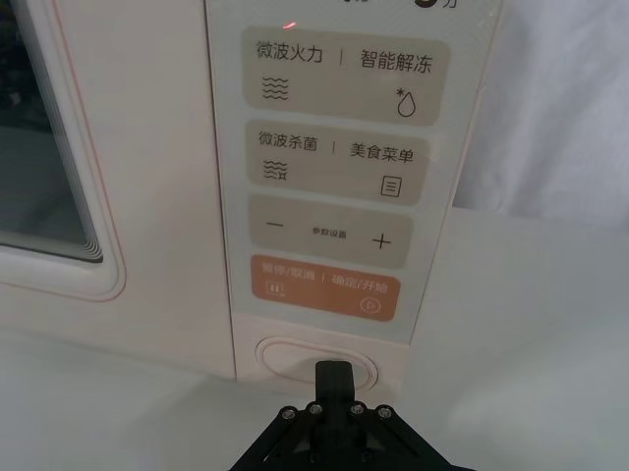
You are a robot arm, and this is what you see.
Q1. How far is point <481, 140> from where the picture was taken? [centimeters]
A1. about 44.8 centimeters

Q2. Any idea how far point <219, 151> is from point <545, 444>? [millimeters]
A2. about 217 millimeters

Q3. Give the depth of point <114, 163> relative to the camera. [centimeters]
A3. about 14.6 centimeters

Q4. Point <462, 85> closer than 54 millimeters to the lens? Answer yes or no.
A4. no

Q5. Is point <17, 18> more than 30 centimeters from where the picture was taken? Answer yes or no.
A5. no

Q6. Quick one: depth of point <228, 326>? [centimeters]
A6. about 18.1 centimeters

